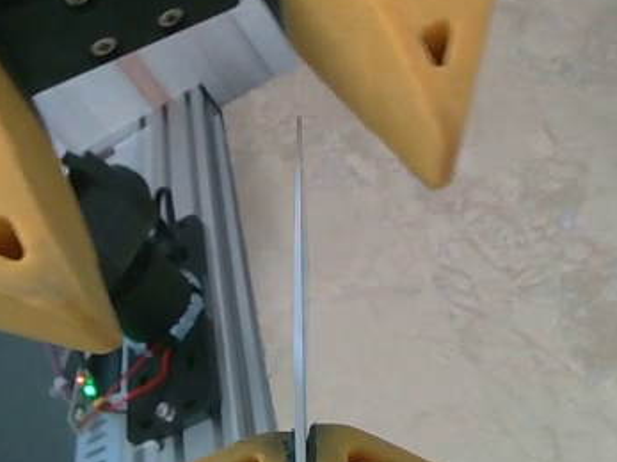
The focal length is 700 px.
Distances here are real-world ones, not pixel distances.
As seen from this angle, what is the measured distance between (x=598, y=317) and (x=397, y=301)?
0.404ft

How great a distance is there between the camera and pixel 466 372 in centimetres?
39.6

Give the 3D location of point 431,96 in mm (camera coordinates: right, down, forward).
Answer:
(16, -18, 91)

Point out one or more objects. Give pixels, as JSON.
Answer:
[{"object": "card", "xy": [299, 286]}]

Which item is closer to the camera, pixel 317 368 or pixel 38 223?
pixel 38 223

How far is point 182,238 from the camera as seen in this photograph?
59.3cm

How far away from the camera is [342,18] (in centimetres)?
10.6

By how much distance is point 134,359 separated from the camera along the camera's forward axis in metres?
0.510

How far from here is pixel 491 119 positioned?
0.515 metres

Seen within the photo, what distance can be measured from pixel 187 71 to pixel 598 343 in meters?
0.534

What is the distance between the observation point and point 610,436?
0.338 metres

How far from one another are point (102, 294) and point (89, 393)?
0.455 m

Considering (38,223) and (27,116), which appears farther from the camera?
(27,116)

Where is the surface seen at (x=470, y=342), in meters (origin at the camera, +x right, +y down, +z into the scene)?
(0.094, 0.064, 0.408)

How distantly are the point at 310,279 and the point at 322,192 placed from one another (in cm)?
8.4

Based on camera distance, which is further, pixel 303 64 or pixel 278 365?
pixel 303 64

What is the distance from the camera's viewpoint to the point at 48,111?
2.477ft

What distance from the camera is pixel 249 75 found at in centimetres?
76.8
